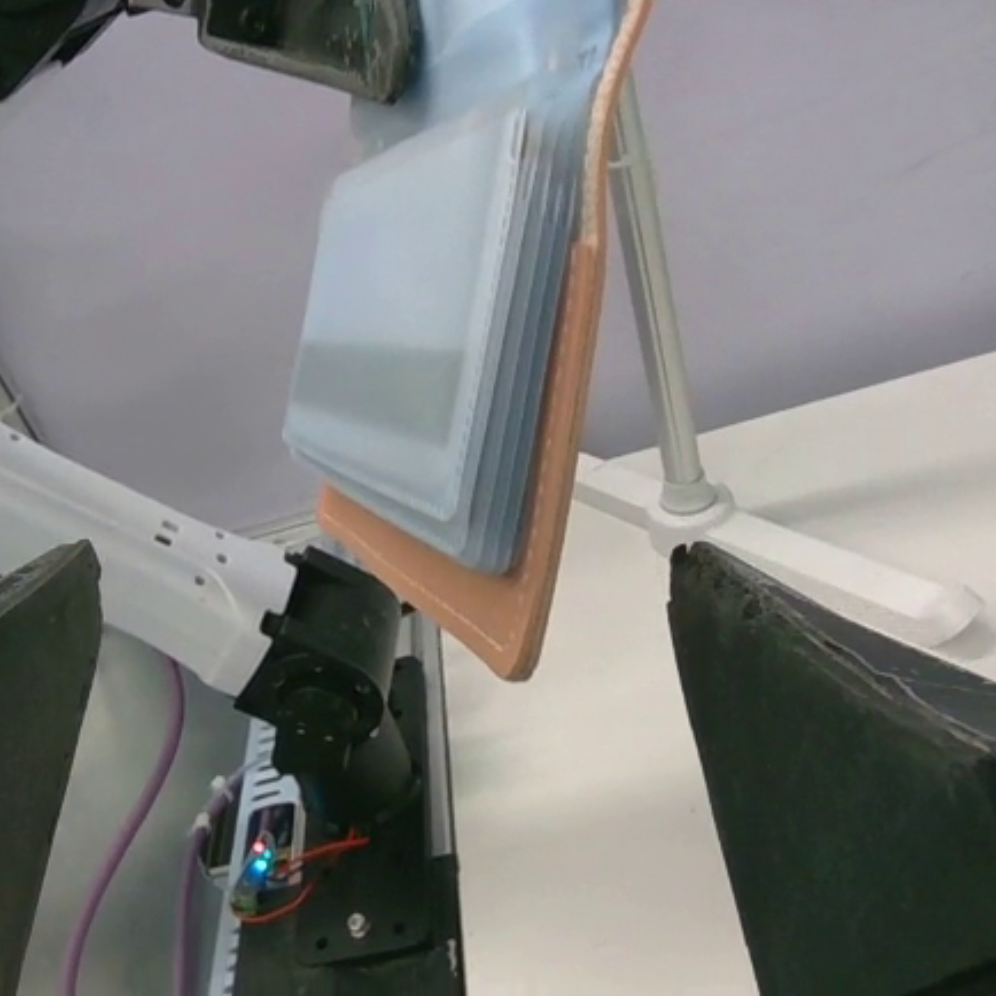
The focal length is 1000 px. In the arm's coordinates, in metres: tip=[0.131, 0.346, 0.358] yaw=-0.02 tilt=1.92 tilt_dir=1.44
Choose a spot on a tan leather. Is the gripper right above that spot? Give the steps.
Tan leather: pixel (487, 607)
Spot straight below the gripper: below the picture
Gap right in the picture ≈ 0.014 m
Gap up in the picture ≈ -0.012 m, ignoring height (the point only appears above the landing spot because of the viewpoint)
Picture right, in the arm's axes = (cos(yaw), sin(yaw)) = (cos(-0.02), sin(-0.02)) = (1.000, -0.020)
Picture up, in the arm's axes = (-sin(yaw), cos(yaw)) = (0.020, 1.000)
Move = gap right * picture right + gap up * picture up = 0.014 * (1.000, -0.020) + (-0.012) * (0.020, 1.000) = (0.014, -0.012) m
Target = tip + move = (0.131, 0.346) + (0.014, -0.012) = (0.145, 0.334) m
Distance to move = sqrt(0.014^2 + (-0.012)^2) = 0.018 m
Lined up (within 0.02 m)? 0.018 < 0.02, so yes
